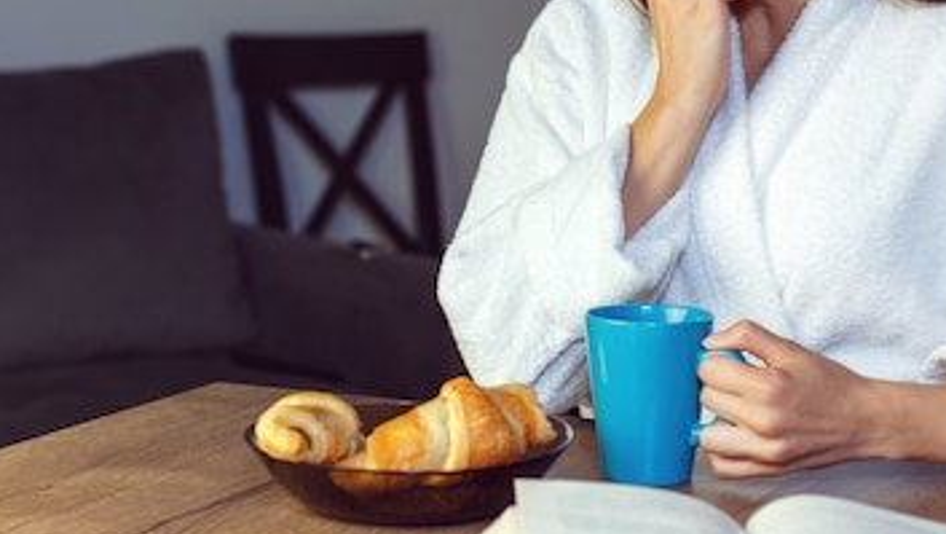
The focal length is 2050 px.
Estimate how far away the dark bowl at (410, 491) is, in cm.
115.7
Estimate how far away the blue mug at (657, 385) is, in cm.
121.0
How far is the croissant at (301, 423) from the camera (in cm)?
117.6
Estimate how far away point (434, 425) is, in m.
1.169
